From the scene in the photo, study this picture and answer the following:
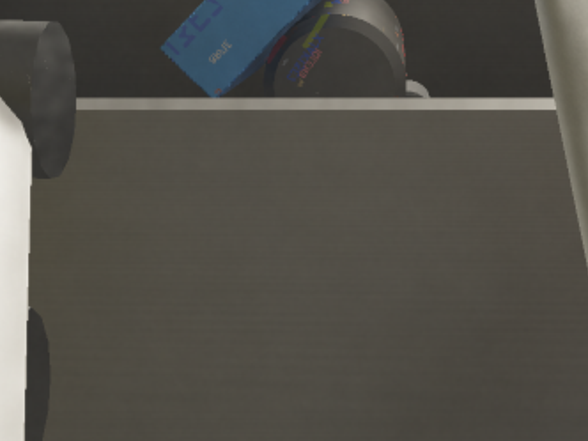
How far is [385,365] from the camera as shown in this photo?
636 millimetres

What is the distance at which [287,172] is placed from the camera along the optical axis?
1.926ft

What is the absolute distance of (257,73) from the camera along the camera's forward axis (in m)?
0.998

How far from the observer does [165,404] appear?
656 mm

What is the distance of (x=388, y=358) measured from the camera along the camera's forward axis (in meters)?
0.634

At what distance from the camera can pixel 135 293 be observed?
0.624m

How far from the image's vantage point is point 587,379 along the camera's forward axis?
633 mm

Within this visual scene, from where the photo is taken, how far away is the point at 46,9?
98.5 cm
